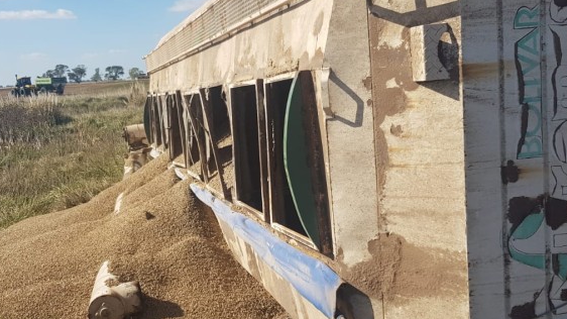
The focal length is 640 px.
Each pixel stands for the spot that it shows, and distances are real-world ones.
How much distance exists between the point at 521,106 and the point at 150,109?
11692 millimetres

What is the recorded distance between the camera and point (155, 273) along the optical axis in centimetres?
673

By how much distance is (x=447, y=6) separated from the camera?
10.7 ft

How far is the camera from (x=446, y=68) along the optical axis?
3267mm

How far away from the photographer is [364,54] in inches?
144

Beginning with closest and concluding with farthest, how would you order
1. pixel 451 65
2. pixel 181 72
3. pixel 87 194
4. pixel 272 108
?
pixel 451 65
pixel 272 108
pixel 181 72
pixel 87 194

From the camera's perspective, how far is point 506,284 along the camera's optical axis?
3.39 m

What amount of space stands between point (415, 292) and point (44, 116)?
28366mm

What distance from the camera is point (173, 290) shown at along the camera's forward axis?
257 inches

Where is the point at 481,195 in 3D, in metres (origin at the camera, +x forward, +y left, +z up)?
(3.30, -1.01, -0.18)

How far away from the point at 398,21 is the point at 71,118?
30.6 metres

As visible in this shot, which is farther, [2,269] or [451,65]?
[2,269]

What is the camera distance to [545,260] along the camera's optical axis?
3435 mm

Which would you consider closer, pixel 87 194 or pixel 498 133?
pixel 498 133

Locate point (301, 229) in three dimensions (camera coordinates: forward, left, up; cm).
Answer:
(569, -16, -62)

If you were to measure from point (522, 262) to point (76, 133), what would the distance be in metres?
23.0

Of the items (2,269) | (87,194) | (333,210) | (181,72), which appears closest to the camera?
(333,210)

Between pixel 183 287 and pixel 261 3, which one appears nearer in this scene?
pixel 261 3

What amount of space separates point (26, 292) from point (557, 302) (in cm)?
576

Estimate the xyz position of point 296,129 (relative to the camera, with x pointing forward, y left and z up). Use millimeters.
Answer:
(4272, -83, 197)

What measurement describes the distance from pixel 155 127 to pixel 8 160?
8029 millimetres

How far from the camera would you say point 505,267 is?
3380mm

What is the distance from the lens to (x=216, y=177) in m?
7.55
